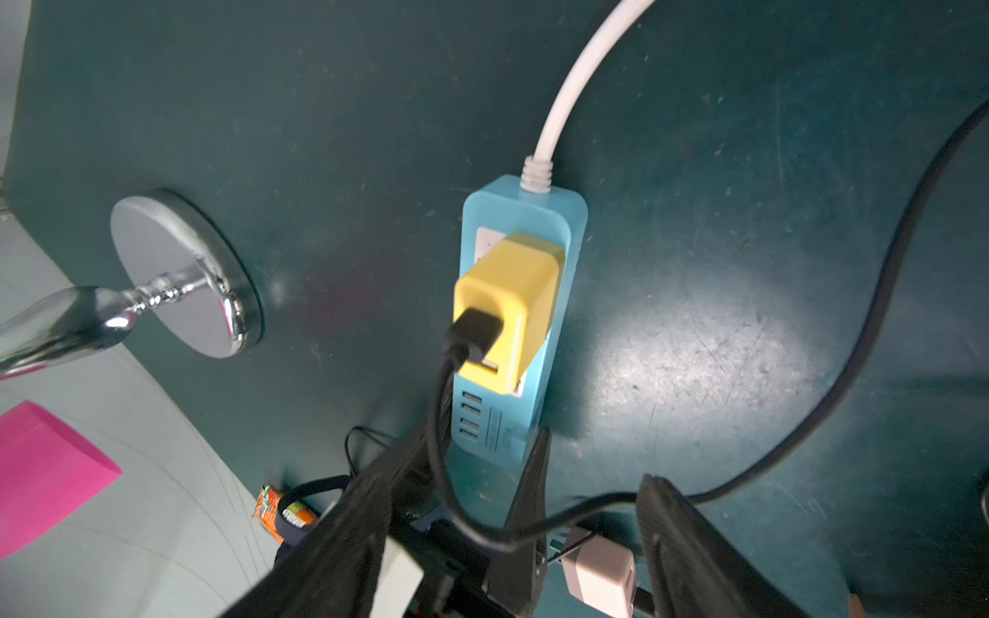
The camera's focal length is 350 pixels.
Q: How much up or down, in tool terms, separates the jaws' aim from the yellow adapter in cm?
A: The vertical component of the yellow adapter's offset from the gripper axis, in the wrist image, is 3.8 cm up.
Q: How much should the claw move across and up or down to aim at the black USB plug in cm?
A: Before approaching the black USB plug, the arm must first move 0.9 cm left and 3.0 cm up.
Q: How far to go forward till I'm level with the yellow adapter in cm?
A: To be level with the yellow adapter, the gripper must still advance 4.1 cm.
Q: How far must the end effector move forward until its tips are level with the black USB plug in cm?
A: Moving straight along its axis, the tool tip reaches the level of the black USB plug after 3.6 cm.
